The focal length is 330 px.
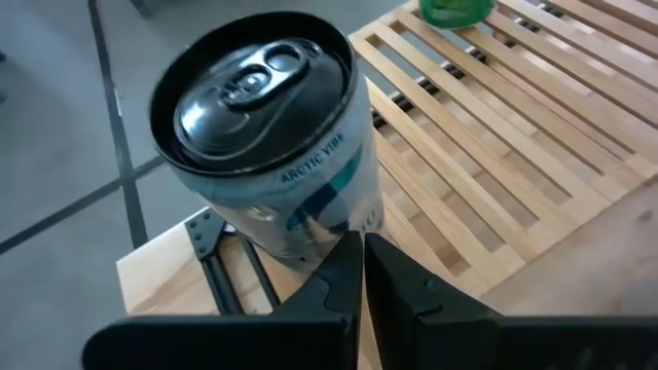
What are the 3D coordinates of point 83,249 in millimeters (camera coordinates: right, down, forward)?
(-1176, 290, 1563)

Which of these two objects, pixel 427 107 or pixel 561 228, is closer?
pixel 561 228

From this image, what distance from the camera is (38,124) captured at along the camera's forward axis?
209.9 centimetres

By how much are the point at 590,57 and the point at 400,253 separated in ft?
0.933

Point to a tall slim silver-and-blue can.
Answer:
(273, 154)

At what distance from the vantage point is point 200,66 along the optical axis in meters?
0.111

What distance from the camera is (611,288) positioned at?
1.060ft

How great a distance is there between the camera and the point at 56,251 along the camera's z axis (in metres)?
1.592

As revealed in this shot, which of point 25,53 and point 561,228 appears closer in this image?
point 561,228

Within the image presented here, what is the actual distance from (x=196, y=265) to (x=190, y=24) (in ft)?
7.725

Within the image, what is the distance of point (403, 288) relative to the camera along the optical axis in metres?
0.068

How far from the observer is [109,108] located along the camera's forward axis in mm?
2023

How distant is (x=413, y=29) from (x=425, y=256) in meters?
0.216

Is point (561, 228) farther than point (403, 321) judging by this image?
Yes

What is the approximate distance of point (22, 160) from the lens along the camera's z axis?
1.963m

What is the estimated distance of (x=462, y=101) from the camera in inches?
10.15

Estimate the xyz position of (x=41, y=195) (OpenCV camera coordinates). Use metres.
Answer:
(-1.576, 0.042, 1.789)

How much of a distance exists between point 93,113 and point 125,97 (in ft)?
0.738
